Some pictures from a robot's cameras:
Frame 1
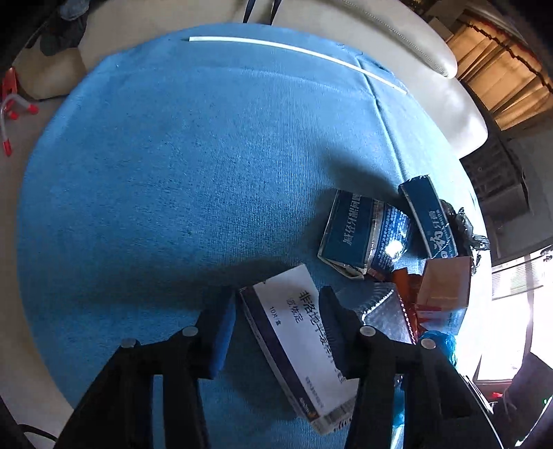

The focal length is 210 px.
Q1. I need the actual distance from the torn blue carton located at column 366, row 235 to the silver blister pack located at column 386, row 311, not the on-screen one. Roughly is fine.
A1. 2 inches.

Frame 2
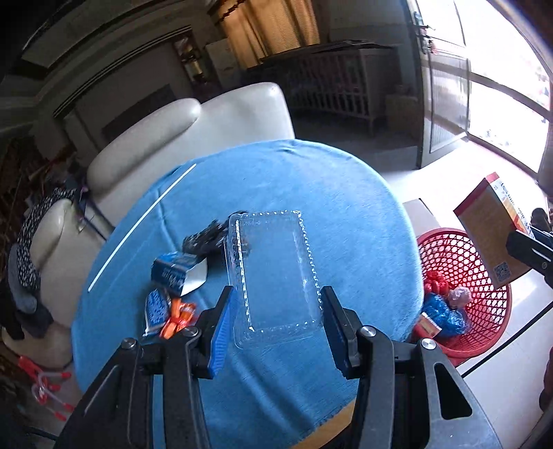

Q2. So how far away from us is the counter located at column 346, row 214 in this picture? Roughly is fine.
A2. 13 inches.

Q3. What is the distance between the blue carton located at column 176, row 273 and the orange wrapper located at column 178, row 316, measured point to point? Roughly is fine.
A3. 3 inches.

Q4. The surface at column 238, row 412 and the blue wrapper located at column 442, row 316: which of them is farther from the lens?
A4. The blue wrapper located at column 442, row 316.

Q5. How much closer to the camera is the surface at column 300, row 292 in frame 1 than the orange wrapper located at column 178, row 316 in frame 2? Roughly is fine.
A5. 7 inches.

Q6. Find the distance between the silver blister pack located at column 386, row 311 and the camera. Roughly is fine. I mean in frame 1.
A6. 4 inches.

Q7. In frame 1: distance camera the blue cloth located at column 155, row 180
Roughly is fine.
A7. 4 inches.

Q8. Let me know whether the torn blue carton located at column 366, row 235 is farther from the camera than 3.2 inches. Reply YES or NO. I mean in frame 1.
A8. YES.

